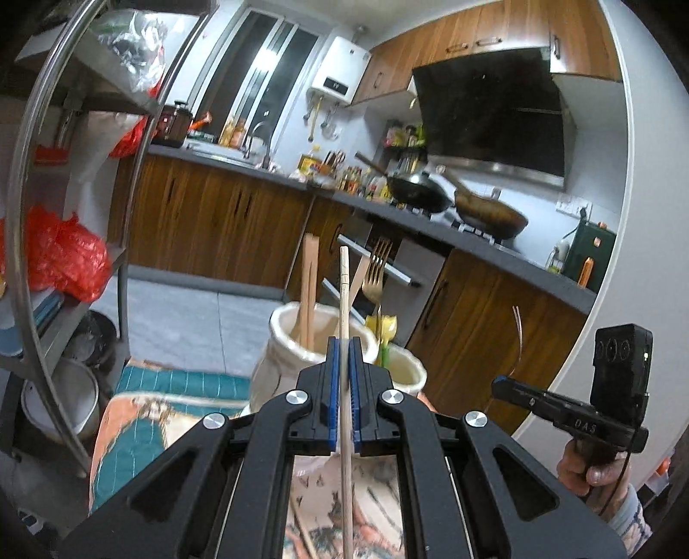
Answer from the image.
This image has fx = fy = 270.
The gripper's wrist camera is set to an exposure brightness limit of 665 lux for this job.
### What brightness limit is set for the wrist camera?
665 lux

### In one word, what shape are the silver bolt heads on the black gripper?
Round

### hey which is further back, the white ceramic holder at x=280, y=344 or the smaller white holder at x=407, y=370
The smaller white holder

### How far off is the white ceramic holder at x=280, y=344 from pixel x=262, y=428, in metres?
0.103 m

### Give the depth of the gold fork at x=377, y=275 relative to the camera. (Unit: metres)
0.284 m

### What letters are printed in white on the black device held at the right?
DAS

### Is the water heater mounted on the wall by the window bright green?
No, the water heater on the wall is white.

